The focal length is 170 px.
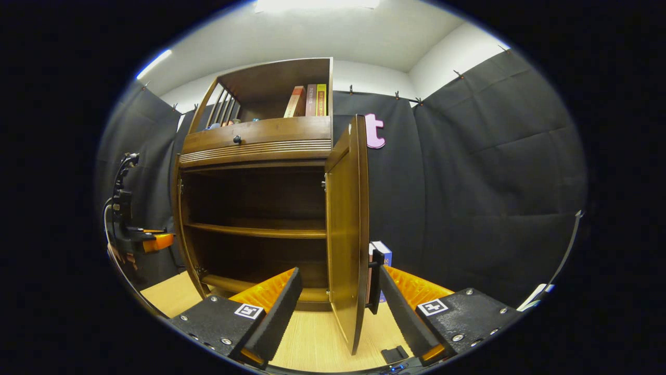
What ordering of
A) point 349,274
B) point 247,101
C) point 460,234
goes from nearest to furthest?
point 349,274
point 460,234
point 247,101

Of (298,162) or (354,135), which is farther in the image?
(298,162)

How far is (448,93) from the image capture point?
784 mm

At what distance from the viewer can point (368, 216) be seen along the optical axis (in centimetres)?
17.4

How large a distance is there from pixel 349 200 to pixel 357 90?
137.7 cm

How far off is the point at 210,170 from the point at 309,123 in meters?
0.41

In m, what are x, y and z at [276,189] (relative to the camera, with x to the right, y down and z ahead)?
(-0.302, -0.013, 0.822)

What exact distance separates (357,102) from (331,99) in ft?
2.48

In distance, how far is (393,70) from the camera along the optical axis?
5.430 feet

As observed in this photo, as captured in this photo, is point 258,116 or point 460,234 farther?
point 258,116

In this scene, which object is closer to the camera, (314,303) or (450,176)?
(314,303)

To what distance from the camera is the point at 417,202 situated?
1041mm

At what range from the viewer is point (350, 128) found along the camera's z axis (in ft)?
0.67

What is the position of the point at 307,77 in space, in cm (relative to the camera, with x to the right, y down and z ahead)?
(-14.2, -68.0, 67.9)

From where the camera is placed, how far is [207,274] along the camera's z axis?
49.0cm

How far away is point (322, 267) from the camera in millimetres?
761

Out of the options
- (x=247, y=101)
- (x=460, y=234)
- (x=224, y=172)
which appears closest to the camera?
(x=224, y=172)

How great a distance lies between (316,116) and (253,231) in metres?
0.47

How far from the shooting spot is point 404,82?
1.63m

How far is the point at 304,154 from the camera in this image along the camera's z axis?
1.527 feet

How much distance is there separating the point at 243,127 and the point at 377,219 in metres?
0.94

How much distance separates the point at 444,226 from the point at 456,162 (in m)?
0.46

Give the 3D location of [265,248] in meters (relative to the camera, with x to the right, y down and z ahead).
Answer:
(-0.384, 0.355, 0.816)
